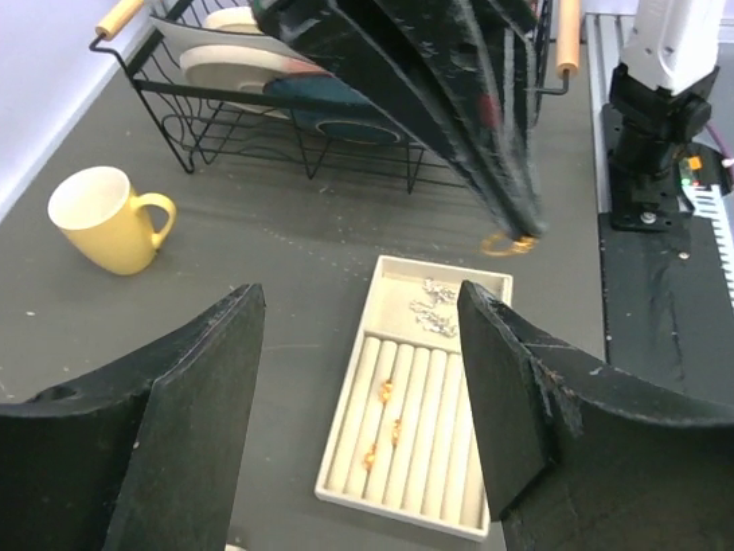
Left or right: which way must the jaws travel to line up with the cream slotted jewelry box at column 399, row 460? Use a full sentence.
To line up with the cream slotted jewelry box, the gripper must shift right.
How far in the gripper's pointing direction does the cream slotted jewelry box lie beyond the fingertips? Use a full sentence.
Depth-wise, along the approach, the cream slotted jewelry box lies in front of the fingers by 5.0 cm.
